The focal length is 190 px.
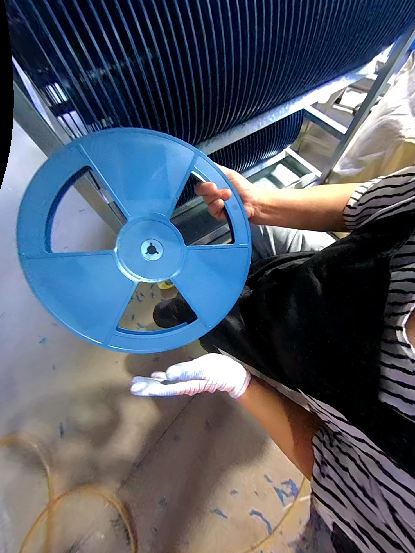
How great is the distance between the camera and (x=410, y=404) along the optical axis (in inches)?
5.89

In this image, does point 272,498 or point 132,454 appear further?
point 132,454

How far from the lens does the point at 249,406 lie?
0.311 meters

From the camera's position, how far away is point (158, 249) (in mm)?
289

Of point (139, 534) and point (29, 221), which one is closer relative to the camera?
point (29, 221)

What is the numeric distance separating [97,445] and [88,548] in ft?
0.924

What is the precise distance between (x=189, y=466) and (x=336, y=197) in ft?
3.246

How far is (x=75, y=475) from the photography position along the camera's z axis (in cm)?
72.6

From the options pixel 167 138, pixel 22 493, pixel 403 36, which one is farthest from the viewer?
pixel 22 493

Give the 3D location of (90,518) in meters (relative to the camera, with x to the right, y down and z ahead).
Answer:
(-0.436, 0.901, 0.697)

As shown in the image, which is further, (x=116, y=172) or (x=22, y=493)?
(x=22, y=493)

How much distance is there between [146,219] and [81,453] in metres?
1.022

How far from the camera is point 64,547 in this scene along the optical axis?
24.66 inches

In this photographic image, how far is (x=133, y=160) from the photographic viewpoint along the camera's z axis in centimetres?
26.5

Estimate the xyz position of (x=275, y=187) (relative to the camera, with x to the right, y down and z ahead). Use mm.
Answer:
(368, -482, 1017)

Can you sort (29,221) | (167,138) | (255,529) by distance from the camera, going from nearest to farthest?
(29,221)
(167,138)
(255,529)

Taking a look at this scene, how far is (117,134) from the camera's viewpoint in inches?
10.03

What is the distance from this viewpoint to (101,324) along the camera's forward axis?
28.3 cm

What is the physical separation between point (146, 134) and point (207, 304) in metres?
0.267

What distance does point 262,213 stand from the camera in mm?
336

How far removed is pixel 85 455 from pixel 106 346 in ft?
2.760

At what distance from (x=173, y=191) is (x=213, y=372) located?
0.291 m

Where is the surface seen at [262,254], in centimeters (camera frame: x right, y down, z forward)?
(18.6, -7.3, 62.8)
